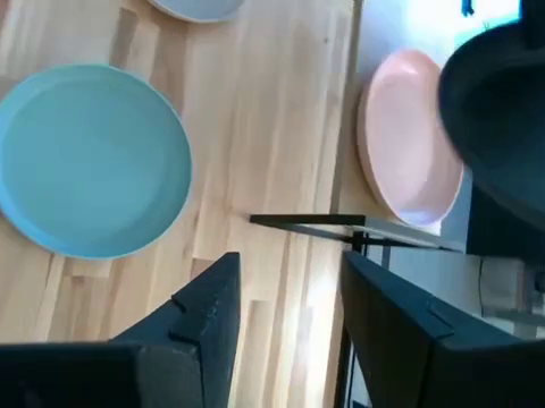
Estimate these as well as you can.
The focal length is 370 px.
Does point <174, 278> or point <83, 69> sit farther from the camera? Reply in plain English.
When point <174, 278> and point <83, 69> are compared by camera distance, the farther is point <174, 278>.
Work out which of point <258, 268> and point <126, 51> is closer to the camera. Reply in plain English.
Weighing point <258, 268> against point <126, 51> for camera distance, the nearer is point <126, 51>.
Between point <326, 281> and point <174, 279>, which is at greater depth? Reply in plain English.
Given point <326, 281> and point <174, 279>, the farther one from the lens is point <326, 281>.
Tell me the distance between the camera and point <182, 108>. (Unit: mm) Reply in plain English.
As far as I can tell, point <182, 108> is 418 mm from the camera.
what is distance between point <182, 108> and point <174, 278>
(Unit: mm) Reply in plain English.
Measured in 3D, the distance from point <182, 108> to point <174, 278> is 193 mm.
